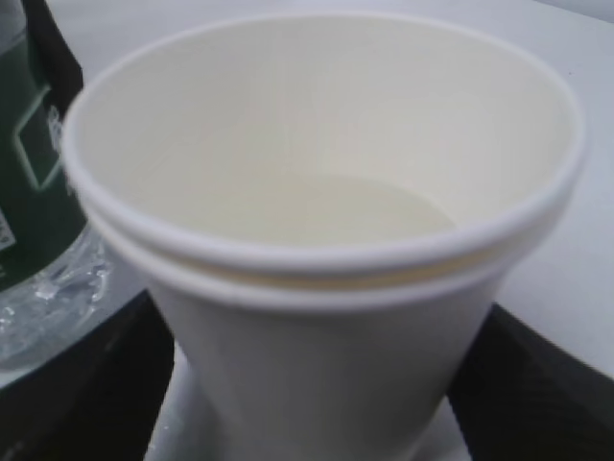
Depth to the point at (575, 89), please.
It's about 271 millimeters away.
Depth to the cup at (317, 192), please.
It's about 128 millimeters away.
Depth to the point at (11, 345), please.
It's about 142 millimeters away.
